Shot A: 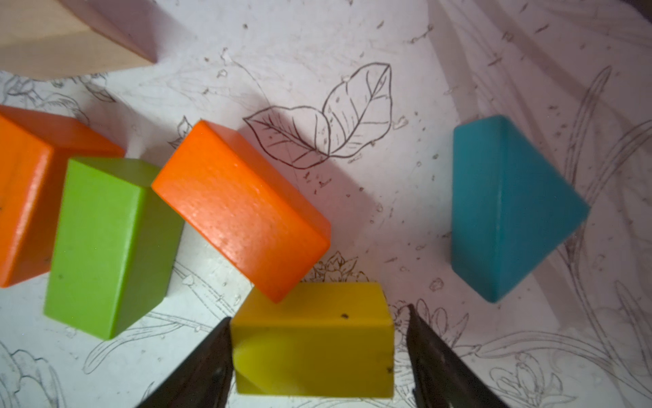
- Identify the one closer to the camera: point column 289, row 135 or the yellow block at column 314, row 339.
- The yellow block at column 314, row 339, I think.
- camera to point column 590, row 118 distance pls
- 95 mm.
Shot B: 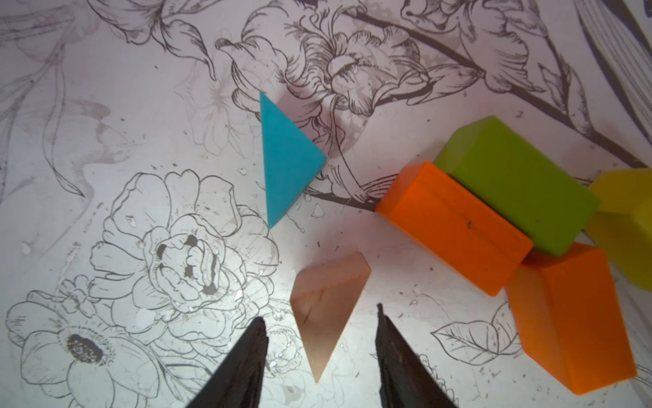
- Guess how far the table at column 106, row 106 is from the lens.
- It's about 131 mm away.
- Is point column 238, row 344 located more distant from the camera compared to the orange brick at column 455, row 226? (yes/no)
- no
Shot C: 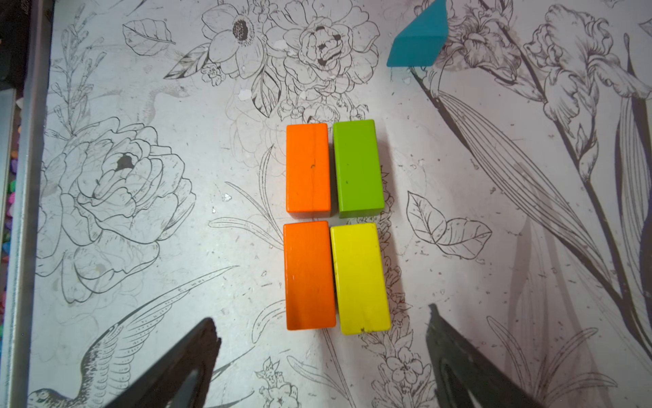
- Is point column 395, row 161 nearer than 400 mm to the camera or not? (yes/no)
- yes
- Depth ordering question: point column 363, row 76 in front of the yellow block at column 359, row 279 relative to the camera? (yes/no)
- no
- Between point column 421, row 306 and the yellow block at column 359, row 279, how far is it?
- My estimate is 59 mm.
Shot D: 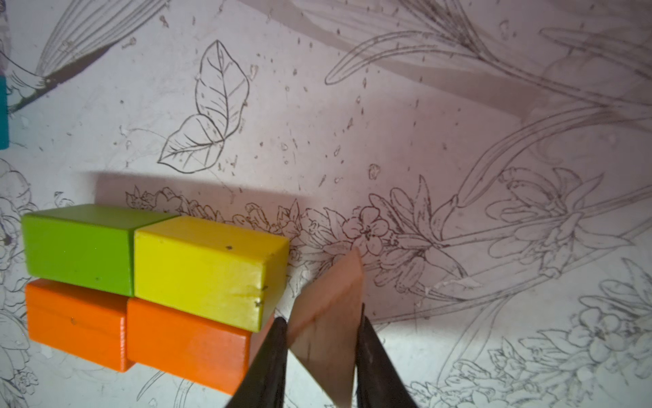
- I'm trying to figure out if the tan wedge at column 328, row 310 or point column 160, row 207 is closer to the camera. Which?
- Looks like the tan wedge at column 328, row 310.
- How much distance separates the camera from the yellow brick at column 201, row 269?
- Around 92 mm.
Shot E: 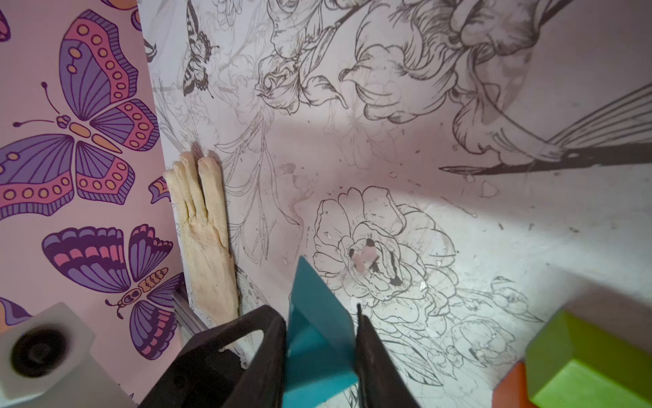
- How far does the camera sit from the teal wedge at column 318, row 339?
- I'd estimate 82 mm.
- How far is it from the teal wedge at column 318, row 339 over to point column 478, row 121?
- Best guess: 115 mm.
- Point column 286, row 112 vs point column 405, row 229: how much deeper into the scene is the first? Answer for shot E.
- Close to 39 mm.
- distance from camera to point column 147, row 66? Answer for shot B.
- The camera is 129 mm from point column 147, row 66.
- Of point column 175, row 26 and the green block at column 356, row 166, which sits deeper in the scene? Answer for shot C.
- That's point column 175, row 26.
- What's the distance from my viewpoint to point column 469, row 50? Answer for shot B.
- Close to 126 mm.
